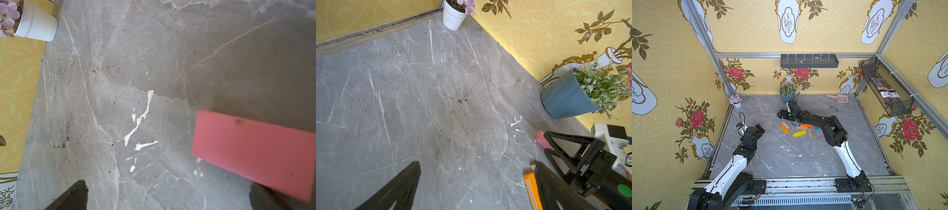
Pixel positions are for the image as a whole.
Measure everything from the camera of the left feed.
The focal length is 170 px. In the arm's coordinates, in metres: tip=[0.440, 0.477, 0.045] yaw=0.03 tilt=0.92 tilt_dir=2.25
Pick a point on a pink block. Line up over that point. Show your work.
Pink block: pixel (257, 150)
Spot straight below the gripper: (193, 179)
Offset right in the image ≈ 0.046 m
Offset up in the image ≈ 0.022 m
Image right, in the arm's axes = (cos(yaw), sin(yaw)) = (cos(0.03), sin(0.03)) = (1.000, 0.030)
Image up, in the arm's axes = (-sin(yaw), cos(yaw)) = (-0.030, 1.000)
Move = offset right × image right + offset up × image up = 0.046 × (1.000, 0.030) + 0.022 × (-0.030, 1.000) = (0.045, 0.023) m
New position = tip + move = (0.440, 0.477) + (0.045, 0.023) = (0.485, 0.500) m
Length of the move = √(0.045² + 0.023²) = 0.051 m
Lined up already (within 0.02 m)? 0.051 ≥ 0.02, so no
